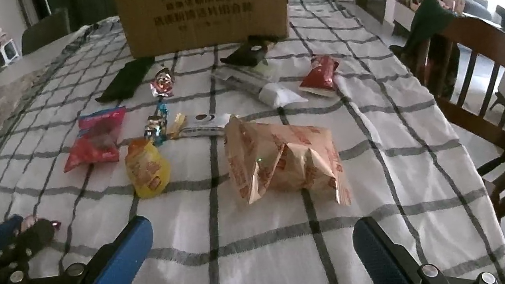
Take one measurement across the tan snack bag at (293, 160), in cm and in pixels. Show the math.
Actual span ≈ 7.0 cm
Edge pixels: (228, 160), (340, 161)
Apparent span = sqrt((340 - 228)^2 + (161 - 160)^2) = 112 px
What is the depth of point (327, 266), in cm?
11.9
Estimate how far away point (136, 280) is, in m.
0.117
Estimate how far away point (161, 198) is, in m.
0.159
